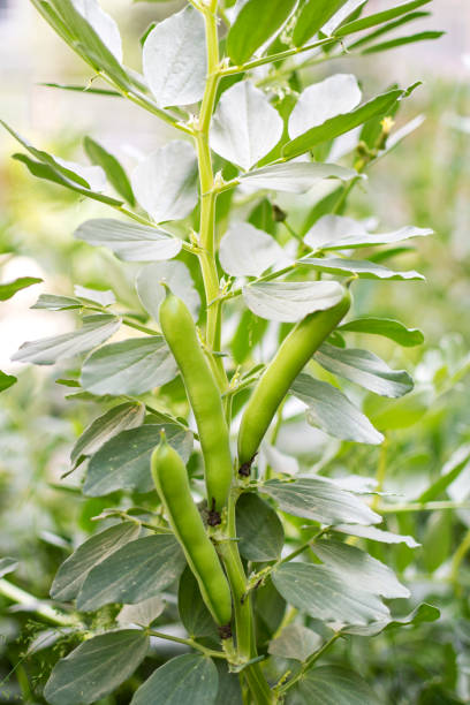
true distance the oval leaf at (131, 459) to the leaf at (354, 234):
18.7 centimeters.
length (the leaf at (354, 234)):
7.8 centimeters.
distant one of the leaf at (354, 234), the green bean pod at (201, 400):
The leaf.
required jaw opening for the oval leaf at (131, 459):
3.3 centimeters.
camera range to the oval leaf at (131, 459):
47.7 centimeters.
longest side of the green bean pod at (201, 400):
12.0 centimeters.
